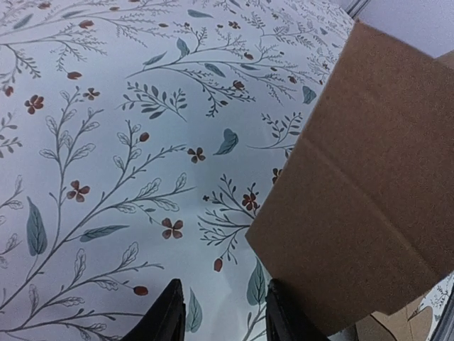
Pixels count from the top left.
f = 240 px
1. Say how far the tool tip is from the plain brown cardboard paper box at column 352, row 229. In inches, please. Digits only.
2.3
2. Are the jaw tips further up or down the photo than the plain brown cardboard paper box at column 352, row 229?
down
